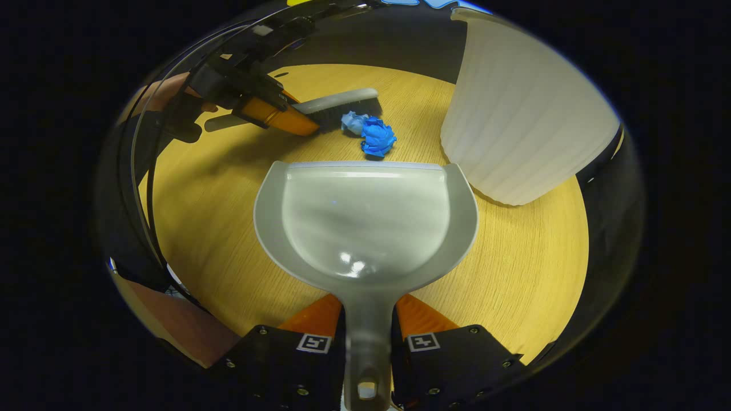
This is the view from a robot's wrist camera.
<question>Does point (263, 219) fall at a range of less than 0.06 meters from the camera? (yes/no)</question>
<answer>No.</answer>
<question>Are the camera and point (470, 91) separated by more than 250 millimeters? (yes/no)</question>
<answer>No.</answer>
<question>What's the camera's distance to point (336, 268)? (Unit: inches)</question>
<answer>5.8 inches.</answer>
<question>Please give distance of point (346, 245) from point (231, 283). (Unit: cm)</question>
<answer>14.6 centimeters.</answer>
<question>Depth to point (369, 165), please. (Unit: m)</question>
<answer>0.182 meters.</answer>
